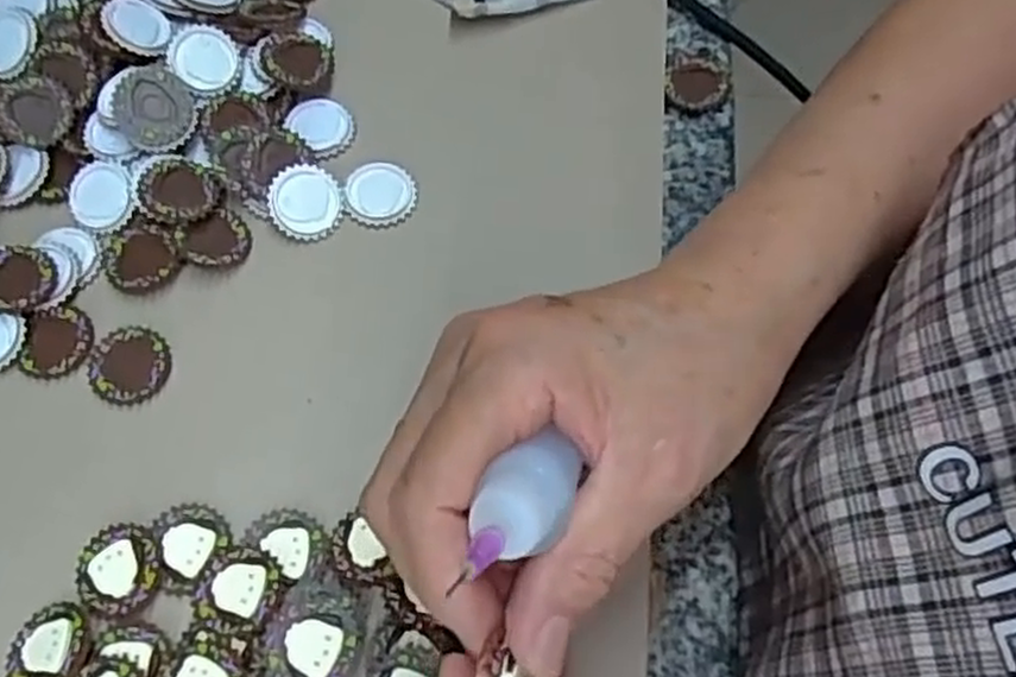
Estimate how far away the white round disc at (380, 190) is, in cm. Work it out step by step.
Edge pixels: (343, 193), (418, 193)
True size ≈ 2.9 cm
Apparent size = 418 − 343 = 75 px
Focal length ≈ 910 px
Distance from the camera = focal length × true size ÷ apparent size = 910 × 2.9 ÷ 75 = 35.2 cm
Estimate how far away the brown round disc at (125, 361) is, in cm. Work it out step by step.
Edge pixels: (88, 366), (172, 366)
True size ≈ 3.0 cm
Apparent size = 172 − 88 = 84 px
Distance from the camera = focal length × true size ÷ apparent size = 910 × 3.0 ÷ 84 = 32.5 cm
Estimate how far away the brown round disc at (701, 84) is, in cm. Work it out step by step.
Edge pixels: (664, 86), (731, 86)
True size ≈ 2.7 cm
Apparent size = 731 − 664 = 67 px
Distance from the camera = focal length × true size ÷ apparent size = 910 × 2.7 ÷ 67 = 36.7 cm
